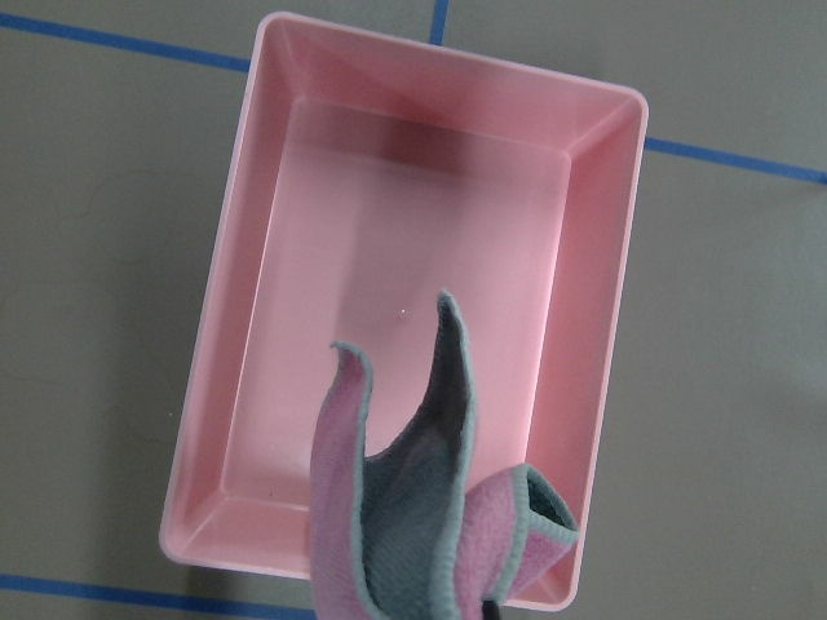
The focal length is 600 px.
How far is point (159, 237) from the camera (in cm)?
44.2
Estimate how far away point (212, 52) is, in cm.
45.1
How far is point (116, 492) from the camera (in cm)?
43.1
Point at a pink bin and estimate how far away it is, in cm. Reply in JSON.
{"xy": [403, 171], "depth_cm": 46.1}
